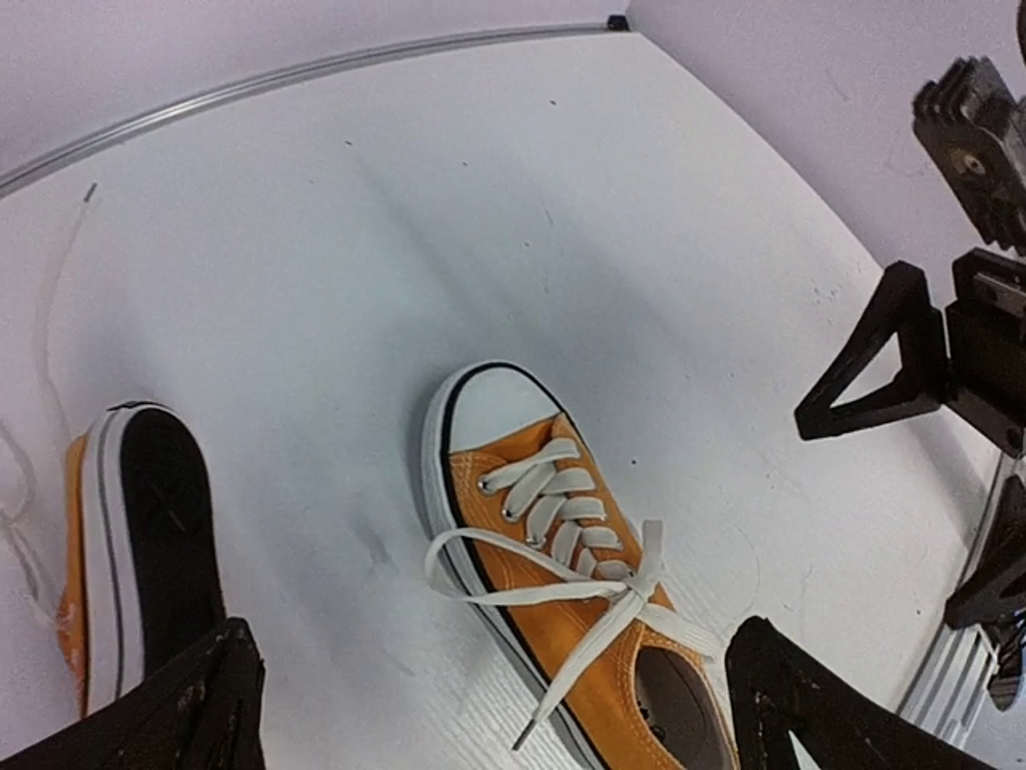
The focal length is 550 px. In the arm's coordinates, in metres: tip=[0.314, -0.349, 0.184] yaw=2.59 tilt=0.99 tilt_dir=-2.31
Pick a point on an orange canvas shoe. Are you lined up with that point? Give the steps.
Orange canvas shoe: pixel (536, 544)
Going straight down, the gripper lands at: (400, 654)
Error right in the image: about 0.055 m
Error up in the image: about 0.052 m
Image right, in the arm's axes = (cos(yaw), sin(yaw)) = (cos(2.59), sin(2.59)) = (-0.852, 0.524)
Image up, in the arm's axes = (-sin(yaw), cos(yaw)) = (-0.524, -0.852)
Move = error right * image right + error up * image up = 0.055 * (-0.852, 0.524) + 0.052 * (-0.524, -0.852) = (-0.074, -0.015) m
New position = tip + move = (0.314, -0.349) + (-0.074, -0.015) = (0.240, -0.364) m
Length of the move = sqrt((-0.074)^2 + (-0.015)^2) = 0.076 m
Lined up (within 0.02 m)? 0.076 >= 0.02, so no
